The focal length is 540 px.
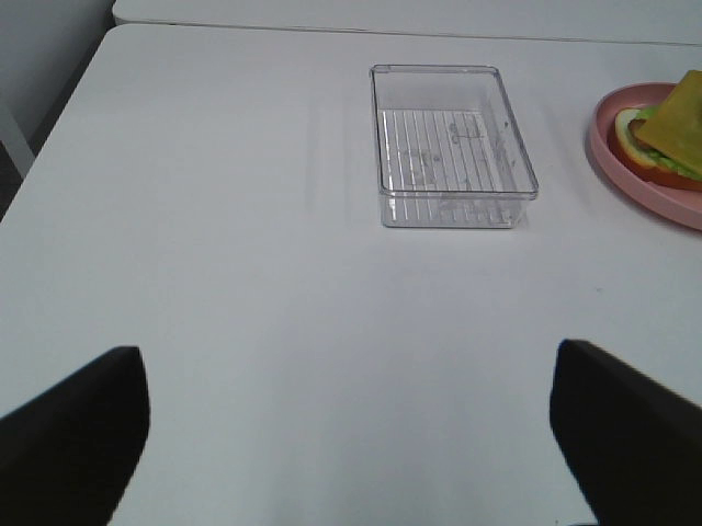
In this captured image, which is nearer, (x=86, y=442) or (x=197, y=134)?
(x=86, y=442)

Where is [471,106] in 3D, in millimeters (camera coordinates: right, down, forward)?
(135, -146, 598)

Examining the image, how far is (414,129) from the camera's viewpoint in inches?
22.66

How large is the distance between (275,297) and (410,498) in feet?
0.57

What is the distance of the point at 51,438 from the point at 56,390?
0.043 feet

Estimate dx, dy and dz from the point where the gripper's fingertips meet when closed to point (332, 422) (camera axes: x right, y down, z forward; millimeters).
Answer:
(-11, 91, 243)

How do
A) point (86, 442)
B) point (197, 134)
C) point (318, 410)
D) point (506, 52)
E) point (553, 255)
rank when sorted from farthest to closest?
point (506, 52) → point (197, 134) → point (553, 255) → point (318, 410) → point (86, 442)

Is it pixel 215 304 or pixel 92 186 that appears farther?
pixel 92 186

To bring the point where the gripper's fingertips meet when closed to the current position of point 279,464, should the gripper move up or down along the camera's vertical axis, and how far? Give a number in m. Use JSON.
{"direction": "down", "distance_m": 0.111}

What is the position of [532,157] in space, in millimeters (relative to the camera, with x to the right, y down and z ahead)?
(187, -83, 555)

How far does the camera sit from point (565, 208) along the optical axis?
1.664 ft

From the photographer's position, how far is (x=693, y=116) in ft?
1.66

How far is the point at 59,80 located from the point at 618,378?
0.69 metres

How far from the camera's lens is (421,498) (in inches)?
13.20

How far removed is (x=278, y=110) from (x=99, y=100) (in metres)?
0.19

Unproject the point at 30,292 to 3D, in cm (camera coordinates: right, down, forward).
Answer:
(-24.6, 4.1, 42.2)

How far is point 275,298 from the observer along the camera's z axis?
0.43m

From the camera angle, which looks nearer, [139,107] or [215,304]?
[215,304]

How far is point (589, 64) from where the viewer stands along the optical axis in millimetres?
672

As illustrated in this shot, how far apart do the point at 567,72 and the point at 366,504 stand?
54.9cm

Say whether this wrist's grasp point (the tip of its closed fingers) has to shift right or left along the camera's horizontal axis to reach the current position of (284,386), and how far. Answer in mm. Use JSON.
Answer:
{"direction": "left", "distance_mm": 45}

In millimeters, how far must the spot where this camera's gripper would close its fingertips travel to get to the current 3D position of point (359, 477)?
250

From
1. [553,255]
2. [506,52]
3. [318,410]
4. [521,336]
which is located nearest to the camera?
[318,410]

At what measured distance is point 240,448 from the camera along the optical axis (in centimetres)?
35.1

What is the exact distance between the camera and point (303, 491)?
33.5 centimetres

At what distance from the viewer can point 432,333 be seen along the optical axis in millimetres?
412

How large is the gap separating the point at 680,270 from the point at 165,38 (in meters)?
0.61
